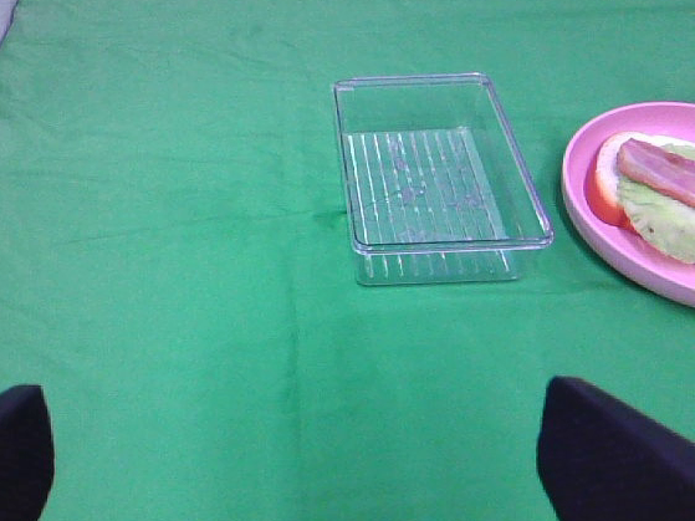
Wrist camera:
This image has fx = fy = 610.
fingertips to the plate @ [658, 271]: 386 mm
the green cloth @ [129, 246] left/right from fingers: 122 mm to the left
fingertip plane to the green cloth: 346 mm
